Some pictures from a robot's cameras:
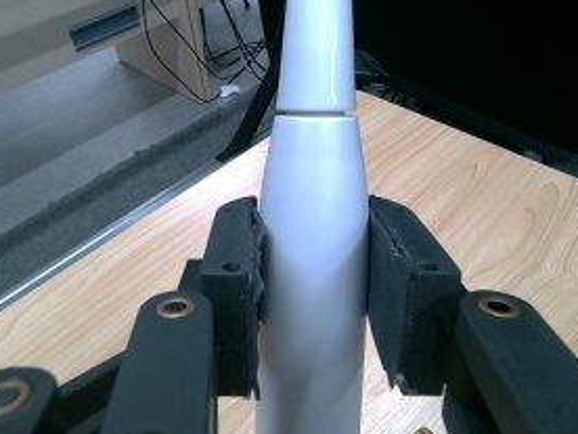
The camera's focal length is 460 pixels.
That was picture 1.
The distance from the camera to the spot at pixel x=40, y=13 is 109.8 cm.
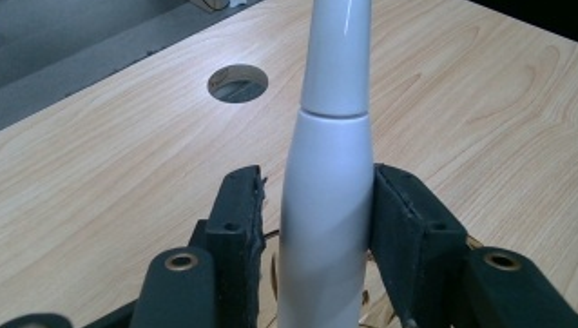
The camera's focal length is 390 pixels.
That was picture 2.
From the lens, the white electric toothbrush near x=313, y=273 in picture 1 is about 9.2 cm away.
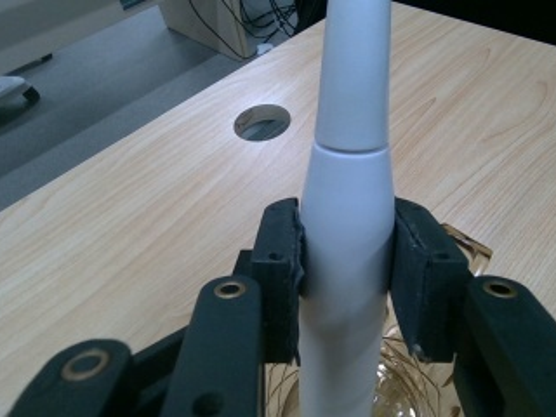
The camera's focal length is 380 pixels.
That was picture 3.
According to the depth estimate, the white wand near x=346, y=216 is 8.6 cm from the camera.
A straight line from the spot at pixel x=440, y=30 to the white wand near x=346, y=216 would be 37.7 cm long.
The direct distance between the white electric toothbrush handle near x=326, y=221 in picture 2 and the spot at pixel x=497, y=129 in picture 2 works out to 24.2 cm.
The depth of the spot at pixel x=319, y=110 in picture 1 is 9.1 cm.
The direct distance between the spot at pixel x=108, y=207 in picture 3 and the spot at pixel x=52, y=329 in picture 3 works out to 9.2 cm.
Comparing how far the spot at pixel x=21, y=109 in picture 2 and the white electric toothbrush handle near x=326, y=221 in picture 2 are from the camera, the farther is the spot at pixel x=21, y=109 in picture 2.
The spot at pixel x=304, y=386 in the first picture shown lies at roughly 9.6 cm from the camera.
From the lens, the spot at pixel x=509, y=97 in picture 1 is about 113.9 cm away.
